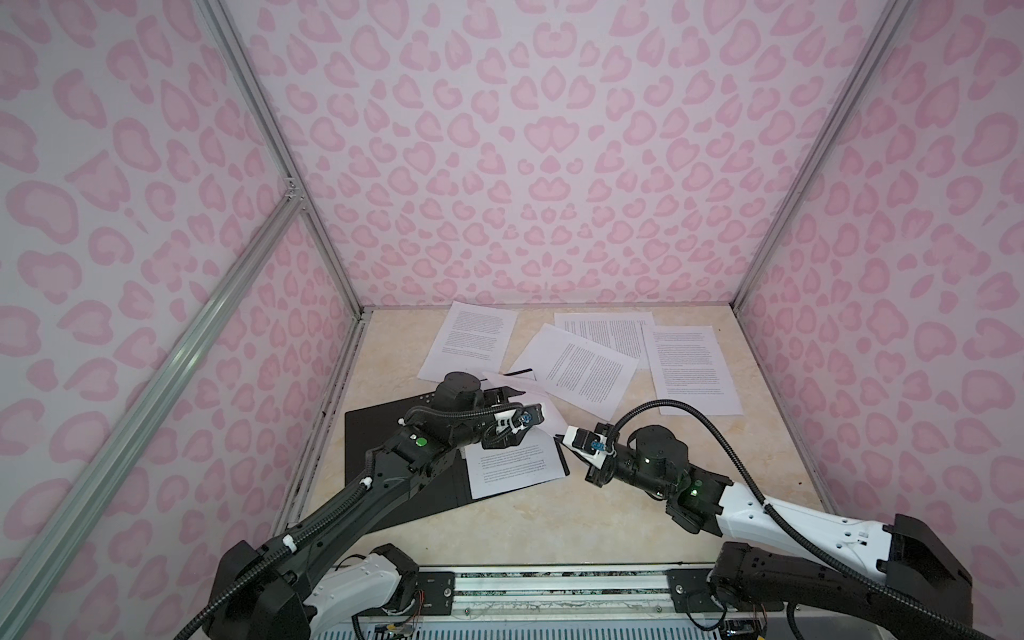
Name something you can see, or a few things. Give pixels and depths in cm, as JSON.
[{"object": "printed sheet", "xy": [634, 330], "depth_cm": 117.5}]
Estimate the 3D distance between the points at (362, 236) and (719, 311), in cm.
107.1
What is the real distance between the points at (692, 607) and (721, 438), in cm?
38.3
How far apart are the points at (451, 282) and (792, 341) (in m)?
0.953
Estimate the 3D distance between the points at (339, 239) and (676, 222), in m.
0.902
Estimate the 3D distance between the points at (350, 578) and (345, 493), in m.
0.163
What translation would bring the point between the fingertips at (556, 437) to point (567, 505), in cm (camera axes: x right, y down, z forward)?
3.4, 17.7, 12.5
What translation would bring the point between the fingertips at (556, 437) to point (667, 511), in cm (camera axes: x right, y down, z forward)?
16.0, 8.2, -12.6
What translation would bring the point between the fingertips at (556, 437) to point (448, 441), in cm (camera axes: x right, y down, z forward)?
-17.0, -2.8, -13.8
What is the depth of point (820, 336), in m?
0.946
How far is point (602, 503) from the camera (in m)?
0.861
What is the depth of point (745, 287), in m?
1.199
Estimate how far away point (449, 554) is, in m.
0.805
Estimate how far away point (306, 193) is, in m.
0.959
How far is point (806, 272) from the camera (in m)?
0.989
